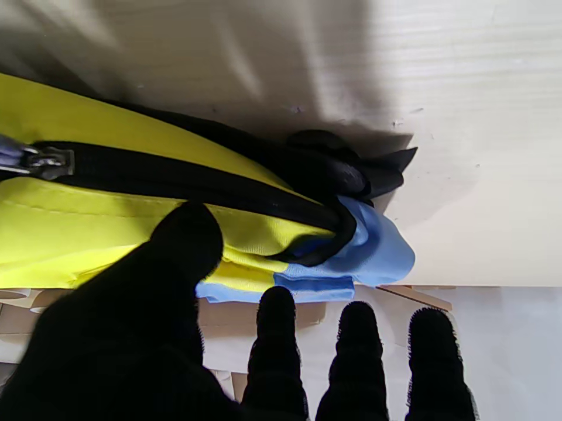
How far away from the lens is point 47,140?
0.335 feet

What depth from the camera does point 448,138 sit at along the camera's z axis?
6.66 inches

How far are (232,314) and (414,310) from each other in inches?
14.09

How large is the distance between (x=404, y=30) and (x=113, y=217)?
12.1 cm

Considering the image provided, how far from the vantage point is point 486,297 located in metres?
0.607

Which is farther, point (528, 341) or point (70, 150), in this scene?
point (528, 341)

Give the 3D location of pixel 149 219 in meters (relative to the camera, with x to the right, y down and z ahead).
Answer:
(-0.046, 0.003, 0.113)

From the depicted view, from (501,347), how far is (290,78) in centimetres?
66.9

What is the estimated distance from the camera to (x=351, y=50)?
12.2cm

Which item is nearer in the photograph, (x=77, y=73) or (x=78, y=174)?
(x=78, y=174)

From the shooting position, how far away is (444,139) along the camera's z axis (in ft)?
0.556

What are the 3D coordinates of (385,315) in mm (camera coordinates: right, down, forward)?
(202, 203, 610)

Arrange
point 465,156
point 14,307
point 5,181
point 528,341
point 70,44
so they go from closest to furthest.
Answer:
point 5,181, point 70,44, point 465,156, point 528,341, point 14,307

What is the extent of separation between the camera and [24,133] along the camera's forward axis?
0.336ft

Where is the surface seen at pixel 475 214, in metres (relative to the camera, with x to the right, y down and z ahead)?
(0.161, 0.004, 0.260)

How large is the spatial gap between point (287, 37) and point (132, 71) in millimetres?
70

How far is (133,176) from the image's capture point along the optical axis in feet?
0.342

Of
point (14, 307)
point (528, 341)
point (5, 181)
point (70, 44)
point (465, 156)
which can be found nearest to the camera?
point (5, 181)

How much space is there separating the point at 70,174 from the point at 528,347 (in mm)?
746

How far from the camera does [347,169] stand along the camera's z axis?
0.461 feet

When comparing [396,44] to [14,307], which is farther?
[14,307]

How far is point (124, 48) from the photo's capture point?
12.9 centimetres

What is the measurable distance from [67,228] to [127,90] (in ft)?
0.253
